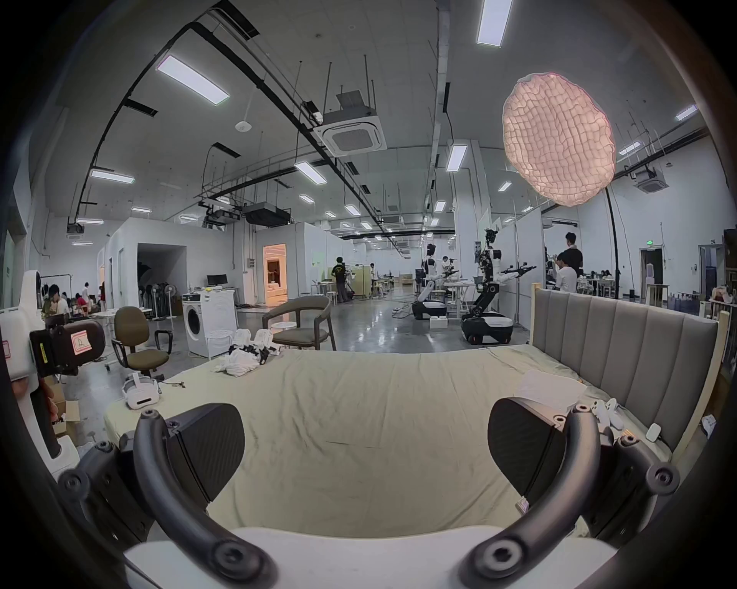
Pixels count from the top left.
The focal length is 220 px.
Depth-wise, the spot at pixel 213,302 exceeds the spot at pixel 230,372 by 4.8ft.
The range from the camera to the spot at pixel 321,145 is 13.2ft.
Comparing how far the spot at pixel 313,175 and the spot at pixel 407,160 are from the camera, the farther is the spot at pixel 407,160.
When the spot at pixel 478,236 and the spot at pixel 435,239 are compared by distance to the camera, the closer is the spot at pixel 478,236.
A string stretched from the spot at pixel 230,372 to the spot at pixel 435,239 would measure 26.9ft.
